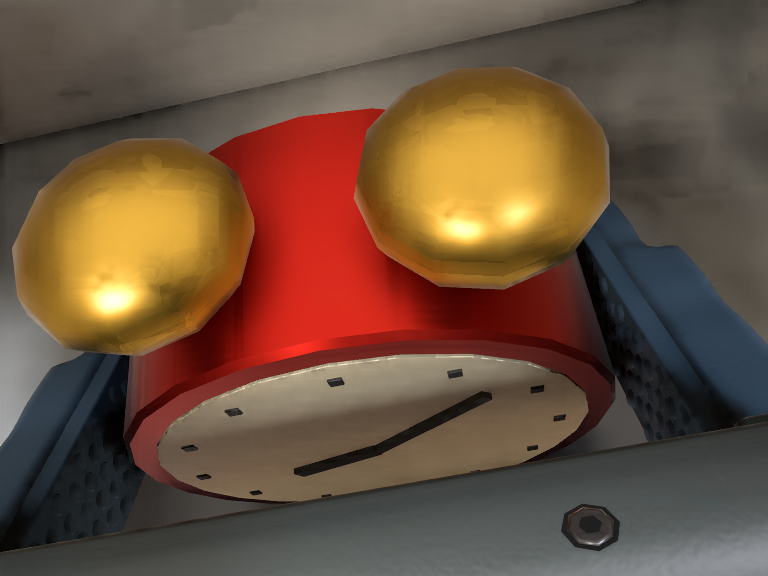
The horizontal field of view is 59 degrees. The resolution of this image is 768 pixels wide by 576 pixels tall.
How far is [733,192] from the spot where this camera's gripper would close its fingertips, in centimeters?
12.2

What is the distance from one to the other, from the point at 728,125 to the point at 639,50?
0.043 m

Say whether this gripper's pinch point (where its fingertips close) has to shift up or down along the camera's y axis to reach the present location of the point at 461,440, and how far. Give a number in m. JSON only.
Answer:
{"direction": "down", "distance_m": 0.030}

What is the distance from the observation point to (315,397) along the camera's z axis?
96 mm

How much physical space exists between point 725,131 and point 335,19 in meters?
0.135

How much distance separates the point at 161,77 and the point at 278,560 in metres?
0.225

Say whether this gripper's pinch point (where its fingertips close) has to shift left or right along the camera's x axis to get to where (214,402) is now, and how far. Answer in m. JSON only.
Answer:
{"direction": "left", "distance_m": 0.019}

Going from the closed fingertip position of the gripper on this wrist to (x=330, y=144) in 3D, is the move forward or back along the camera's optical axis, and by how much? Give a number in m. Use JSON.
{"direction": "back", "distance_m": 0.053}

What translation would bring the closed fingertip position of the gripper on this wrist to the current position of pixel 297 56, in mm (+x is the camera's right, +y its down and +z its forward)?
(-27, -82, 95)

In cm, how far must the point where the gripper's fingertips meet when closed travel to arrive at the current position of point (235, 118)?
12.8

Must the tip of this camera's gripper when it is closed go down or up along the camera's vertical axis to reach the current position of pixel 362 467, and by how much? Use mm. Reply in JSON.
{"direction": "down", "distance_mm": 37}

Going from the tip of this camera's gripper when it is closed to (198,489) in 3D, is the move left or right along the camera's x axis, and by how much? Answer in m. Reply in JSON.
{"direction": "left", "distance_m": 0.032}

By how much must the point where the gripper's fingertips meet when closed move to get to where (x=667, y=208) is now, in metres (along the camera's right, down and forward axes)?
(0.090, -0.021, 0.050)

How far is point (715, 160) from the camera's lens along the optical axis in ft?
0.684

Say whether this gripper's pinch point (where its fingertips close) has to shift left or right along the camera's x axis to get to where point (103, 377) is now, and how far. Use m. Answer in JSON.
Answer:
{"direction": "left", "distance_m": 0.046}

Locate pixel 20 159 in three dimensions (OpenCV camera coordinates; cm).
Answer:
(-14.1, -5.0, 26.2)

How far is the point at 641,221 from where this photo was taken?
0.664ft

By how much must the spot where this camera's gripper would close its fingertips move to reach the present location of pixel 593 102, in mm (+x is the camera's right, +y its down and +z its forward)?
(75, -60, 75)

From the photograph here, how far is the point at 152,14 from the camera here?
0.741 feet

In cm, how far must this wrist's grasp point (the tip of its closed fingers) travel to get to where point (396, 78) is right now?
12.2
